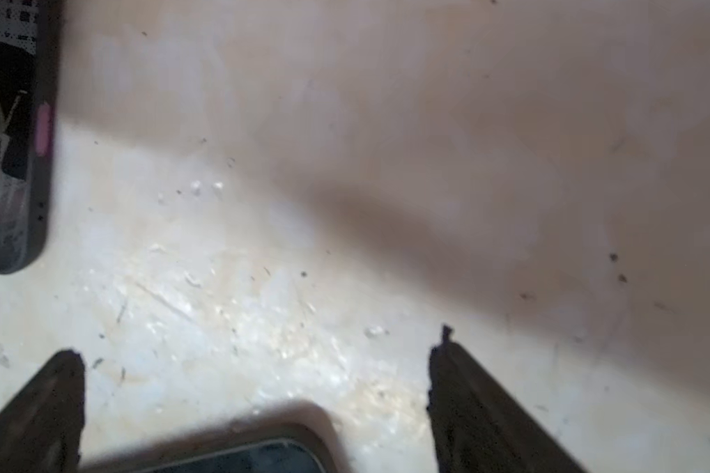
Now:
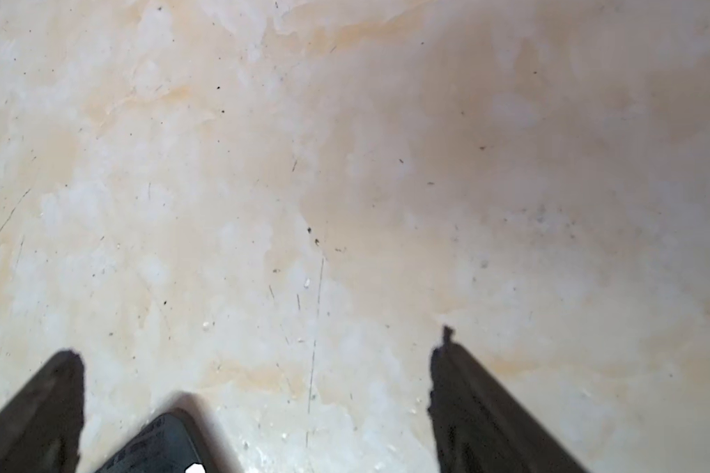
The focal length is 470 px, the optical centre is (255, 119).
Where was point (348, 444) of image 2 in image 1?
out of view
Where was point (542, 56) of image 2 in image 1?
out of view
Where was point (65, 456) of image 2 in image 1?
on the gripper
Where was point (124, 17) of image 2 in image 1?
out of view
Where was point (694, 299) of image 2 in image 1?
out of view
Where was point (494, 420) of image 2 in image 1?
on the gripper
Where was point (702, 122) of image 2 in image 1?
out of view
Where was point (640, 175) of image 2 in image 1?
out of view
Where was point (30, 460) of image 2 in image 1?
on the gripper
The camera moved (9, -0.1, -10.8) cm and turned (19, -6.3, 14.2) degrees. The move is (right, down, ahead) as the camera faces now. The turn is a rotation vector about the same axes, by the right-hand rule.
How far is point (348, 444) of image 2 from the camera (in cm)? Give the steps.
Same point in image 1: out of view, so can't triangulate
Estimated depth: about 18.2 cm
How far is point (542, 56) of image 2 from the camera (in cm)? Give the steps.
Same point in image 1: out of view, so can't triangulate
Estimated depth: about 17.5 cm
